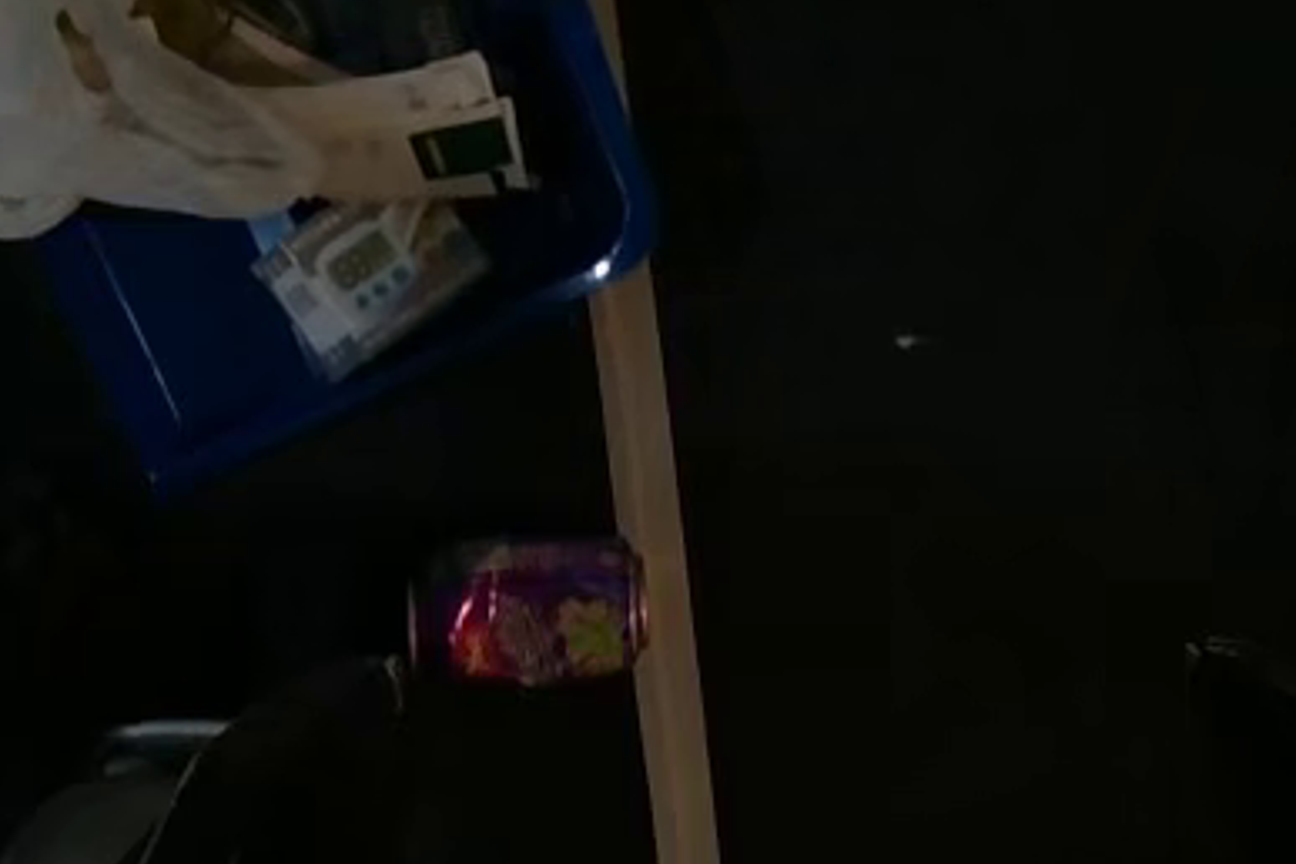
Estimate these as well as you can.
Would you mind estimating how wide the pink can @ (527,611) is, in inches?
2.3in
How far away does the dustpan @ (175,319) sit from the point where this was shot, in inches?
20.9in
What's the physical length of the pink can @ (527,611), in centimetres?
9.3cm
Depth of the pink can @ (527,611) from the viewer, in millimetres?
523mm
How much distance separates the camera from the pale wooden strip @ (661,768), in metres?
0.578m
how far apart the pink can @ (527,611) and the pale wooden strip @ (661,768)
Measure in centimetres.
10.5cm
